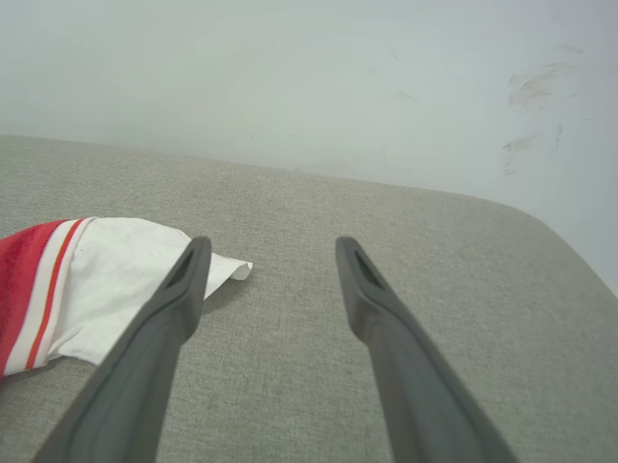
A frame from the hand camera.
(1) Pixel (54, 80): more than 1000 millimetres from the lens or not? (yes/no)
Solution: no
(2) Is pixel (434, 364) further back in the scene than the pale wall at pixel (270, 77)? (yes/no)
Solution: no
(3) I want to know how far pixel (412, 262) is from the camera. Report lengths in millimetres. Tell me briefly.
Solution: Looks like 282 millimetres.
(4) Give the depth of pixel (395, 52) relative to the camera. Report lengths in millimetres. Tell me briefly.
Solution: Its depth is about 461 millimetres.
